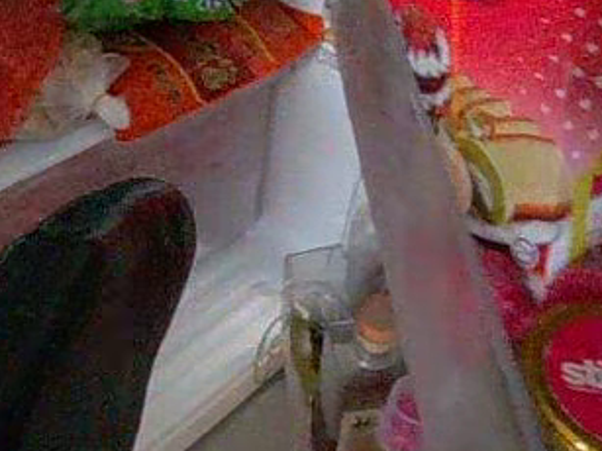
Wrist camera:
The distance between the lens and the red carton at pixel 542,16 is 11.6 inches.
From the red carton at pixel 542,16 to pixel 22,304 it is 10.5 inches.
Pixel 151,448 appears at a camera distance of 30.5 inches.
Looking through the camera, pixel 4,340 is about 2.7 inches away.
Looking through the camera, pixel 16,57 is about 20.8 inches away.
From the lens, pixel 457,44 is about 12.6 inches away.
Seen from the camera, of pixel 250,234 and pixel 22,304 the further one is pixel 250,234.
